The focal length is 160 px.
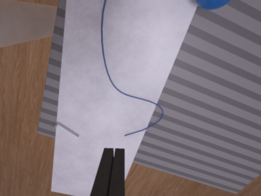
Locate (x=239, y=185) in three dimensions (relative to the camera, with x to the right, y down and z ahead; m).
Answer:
(0.331, 0.266, 0.474)

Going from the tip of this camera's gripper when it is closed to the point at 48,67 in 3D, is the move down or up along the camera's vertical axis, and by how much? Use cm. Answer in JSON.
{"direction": "up", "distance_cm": 10.1}

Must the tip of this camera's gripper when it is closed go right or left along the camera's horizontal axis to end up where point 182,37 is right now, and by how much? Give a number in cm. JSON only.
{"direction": "right", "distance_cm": 10.7}

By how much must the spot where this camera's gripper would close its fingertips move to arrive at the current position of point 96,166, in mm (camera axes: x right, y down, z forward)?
(-87, 158, 345)

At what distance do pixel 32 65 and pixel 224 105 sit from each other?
3.828 feet

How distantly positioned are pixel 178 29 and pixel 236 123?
0.262 meters

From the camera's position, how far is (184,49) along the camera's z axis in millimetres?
297

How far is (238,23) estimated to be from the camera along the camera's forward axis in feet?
0.903

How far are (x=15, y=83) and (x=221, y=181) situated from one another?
1.339 m

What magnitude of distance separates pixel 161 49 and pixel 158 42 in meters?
0.014

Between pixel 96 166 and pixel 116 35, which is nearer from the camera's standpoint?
pixel 116 35

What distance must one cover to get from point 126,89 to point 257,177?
1909mm

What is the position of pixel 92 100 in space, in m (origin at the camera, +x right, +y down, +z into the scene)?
(-0.085, 0.007, 0.353)

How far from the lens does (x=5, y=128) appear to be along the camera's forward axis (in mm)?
1331

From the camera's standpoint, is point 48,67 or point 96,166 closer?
point 48,67

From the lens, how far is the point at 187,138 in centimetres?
39.6

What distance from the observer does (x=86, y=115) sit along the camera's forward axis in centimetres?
37.0

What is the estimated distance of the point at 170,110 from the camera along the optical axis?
360mm

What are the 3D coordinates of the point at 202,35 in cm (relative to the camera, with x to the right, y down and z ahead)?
(13.0, -11.4, 28.5)

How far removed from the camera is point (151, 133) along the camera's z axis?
0.391 m

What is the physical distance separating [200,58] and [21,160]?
5.949 ft

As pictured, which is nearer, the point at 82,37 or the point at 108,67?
the point at 82,37

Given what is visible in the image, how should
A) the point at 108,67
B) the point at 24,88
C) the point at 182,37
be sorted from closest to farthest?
the point at 182,37 < the point at 108,67 < the point at 24,88

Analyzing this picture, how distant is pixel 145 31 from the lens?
0.932 feet

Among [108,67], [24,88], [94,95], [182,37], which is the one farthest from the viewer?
[24,88]

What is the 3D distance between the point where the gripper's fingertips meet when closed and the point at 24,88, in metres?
1.306

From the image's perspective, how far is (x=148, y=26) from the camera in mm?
280
